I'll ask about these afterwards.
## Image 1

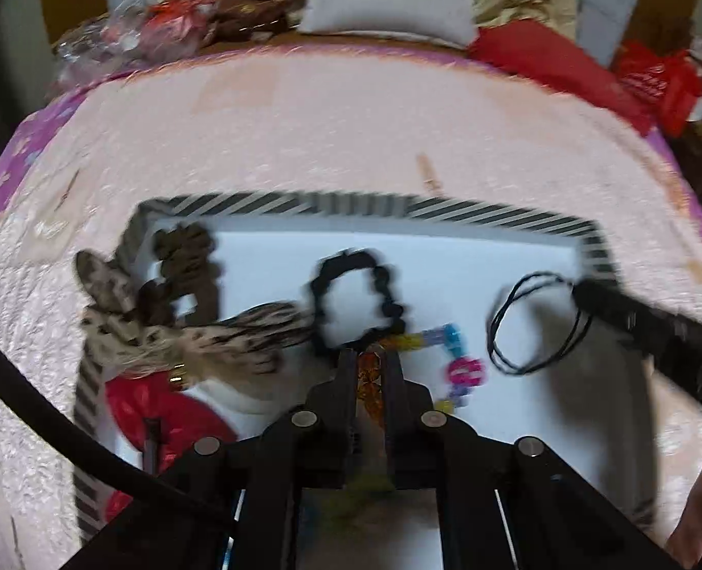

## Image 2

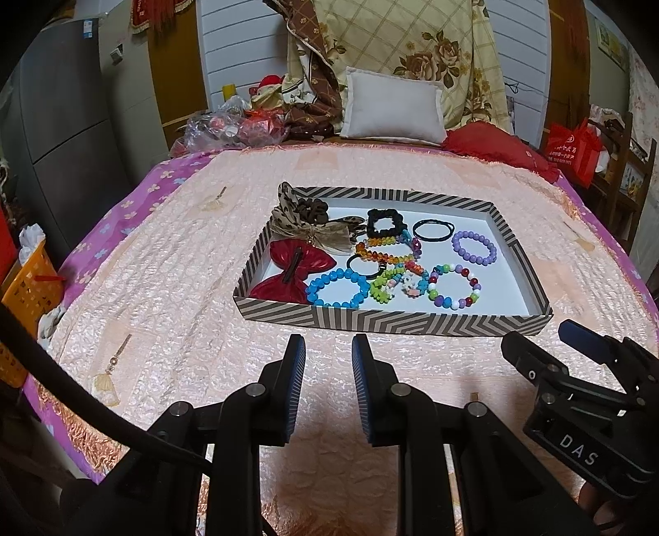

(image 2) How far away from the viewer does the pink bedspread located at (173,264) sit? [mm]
324 mm
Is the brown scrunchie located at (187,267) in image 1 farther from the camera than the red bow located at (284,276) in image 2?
no
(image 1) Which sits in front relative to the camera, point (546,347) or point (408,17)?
point (546,347)
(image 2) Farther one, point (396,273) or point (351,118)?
point (351,118)
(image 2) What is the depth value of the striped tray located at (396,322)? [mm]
213 mm
